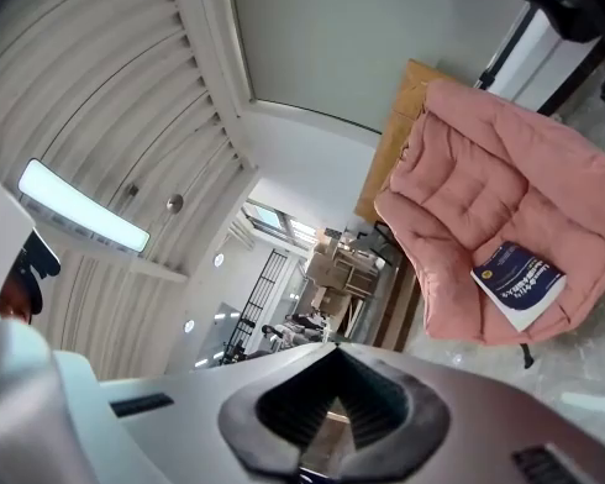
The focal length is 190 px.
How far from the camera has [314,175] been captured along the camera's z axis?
7.108 feet

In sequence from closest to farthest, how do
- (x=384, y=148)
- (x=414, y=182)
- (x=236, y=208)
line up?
(x=414, y=182), (x=384, y=148), (x=236, y=208)

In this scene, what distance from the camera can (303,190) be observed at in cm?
257.6

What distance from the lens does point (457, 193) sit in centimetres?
49.9

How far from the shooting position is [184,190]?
1877mm

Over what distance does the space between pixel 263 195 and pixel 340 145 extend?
2082mm

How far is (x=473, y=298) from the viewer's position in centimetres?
34.8

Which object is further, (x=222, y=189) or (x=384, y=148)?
(x=222, y=189)

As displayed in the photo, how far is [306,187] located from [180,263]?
1.836 meters

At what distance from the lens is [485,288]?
328 millimetres

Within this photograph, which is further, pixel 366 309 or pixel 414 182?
pixel 366 309

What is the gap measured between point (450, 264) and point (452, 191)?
272 mm

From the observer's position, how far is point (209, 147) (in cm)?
193.5

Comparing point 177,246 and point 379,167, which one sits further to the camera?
point 177,246

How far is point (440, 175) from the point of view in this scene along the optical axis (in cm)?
53.3

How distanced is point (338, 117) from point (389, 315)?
194.1 cm

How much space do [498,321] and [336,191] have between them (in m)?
2.089

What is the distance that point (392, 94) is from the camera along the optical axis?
3.495 feet

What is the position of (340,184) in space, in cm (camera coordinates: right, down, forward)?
(41.3, -65.6, 204.9)

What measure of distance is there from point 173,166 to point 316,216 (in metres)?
2.080

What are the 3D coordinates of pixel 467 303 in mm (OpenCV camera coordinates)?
(409, 153, 343)

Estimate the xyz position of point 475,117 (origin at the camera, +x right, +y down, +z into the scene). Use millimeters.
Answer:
(448, -354, 322)

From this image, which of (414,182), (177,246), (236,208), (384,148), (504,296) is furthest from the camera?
(236,208)
